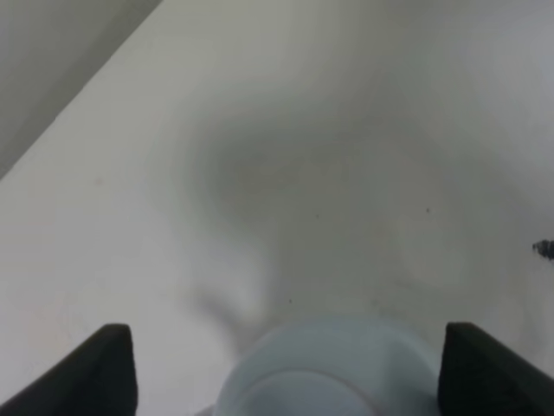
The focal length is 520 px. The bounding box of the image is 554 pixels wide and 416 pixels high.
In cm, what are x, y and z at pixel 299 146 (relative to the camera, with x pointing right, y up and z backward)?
(1.0, 2.5, -22.0)

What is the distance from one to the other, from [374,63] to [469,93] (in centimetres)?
3.9

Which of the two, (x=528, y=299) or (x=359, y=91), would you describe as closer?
(x=528, y=299)

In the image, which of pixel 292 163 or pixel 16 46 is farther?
pixel 16 46

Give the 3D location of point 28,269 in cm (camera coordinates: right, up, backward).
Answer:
(-12.8, -3.3, -27.5)

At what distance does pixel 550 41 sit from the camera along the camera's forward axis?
0.184 m

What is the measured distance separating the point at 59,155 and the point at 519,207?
218 millimetres

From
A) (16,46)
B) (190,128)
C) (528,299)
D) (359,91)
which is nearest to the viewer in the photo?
(528,299)

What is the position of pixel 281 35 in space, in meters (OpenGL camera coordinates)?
(0.002, 0.073, -0.230)

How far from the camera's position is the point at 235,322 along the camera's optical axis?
22.3cm

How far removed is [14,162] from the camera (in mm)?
287

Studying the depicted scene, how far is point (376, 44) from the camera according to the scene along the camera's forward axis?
211mm

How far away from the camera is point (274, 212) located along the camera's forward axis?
0.725ft

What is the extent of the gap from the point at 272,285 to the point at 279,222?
0.086 ft

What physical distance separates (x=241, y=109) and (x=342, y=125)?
4.8cm

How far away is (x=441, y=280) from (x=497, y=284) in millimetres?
18

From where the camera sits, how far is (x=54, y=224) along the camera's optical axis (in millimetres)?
271

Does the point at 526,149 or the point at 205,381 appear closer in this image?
the point at 526,149

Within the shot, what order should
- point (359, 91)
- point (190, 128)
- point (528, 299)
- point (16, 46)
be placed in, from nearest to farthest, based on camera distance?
point (528, 299)
point (359, 91)
point (190, 128)
point (16, 46)

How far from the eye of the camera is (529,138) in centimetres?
18.3

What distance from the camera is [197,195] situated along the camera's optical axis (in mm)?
238

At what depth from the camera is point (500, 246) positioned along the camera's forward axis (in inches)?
7.20

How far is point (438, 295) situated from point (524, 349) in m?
0.032
